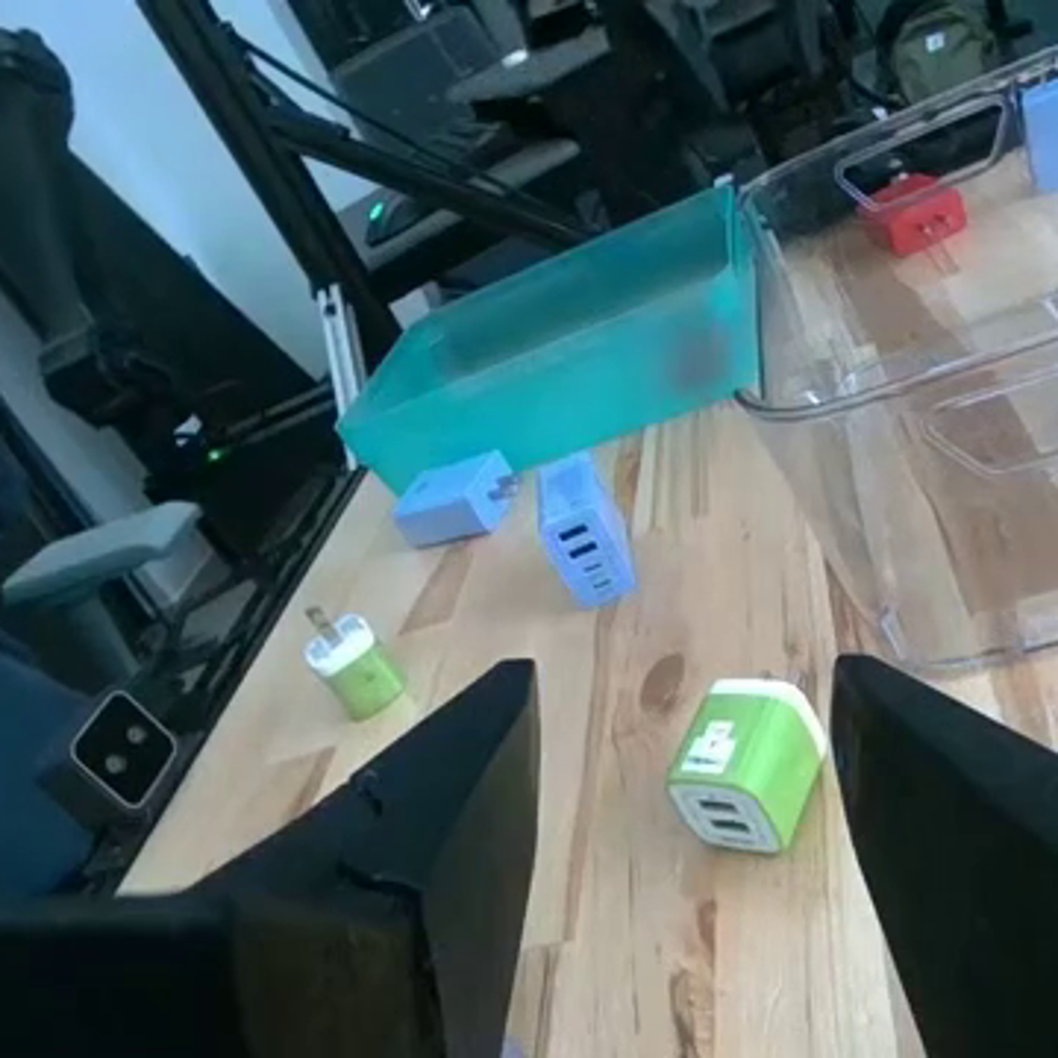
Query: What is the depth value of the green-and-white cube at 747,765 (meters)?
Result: 0.260
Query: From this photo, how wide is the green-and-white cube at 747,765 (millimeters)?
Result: 38
